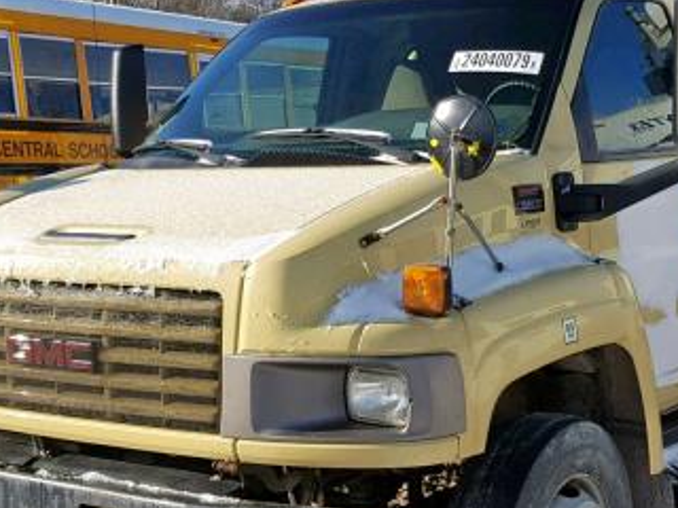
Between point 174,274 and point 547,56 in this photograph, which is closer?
point 174,274

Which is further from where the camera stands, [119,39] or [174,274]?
[119,39]

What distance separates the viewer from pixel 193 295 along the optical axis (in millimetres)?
3398

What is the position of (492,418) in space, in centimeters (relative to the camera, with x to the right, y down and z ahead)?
(47, 50, 376)

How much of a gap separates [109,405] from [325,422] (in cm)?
71

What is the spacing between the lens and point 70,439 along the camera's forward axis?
146 inches

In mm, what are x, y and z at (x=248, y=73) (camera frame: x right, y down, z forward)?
(-353, -716, 4958)

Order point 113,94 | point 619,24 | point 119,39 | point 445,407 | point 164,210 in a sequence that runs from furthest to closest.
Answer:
point 119,39, point 113,94, point 619,24, point 164,210, point 445,407

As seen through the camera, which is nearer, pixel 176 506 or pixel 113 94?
pixel 176 506

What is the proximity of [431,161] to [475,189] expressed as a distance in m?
0.19

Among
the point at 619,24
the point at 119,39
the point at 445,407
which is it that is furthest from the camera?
the point at 119,39

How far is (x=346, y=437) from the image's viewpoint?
3221 millimetres

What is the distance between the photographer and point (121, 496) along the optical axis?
347 cm

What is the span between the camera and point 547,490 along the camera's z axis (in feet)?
11.7

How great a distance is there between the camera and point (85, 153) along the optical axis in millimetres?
12598

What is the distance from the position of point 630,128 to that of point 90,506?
229 centimetres

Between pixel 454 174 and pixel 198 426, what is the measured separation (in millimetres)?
982

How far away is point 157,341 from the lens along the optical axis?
3454 mm

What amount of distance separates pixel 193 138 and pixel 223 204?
94 centimetres

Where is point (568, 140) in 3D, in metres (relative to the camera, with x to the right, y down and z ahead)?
(0.77, -0.38, 4.10)

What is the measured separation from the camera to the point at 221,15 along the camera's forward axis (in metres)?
38.2

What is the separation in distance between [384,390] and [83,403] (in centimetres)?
96

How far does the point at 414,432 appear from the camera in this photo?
3199 millimetres
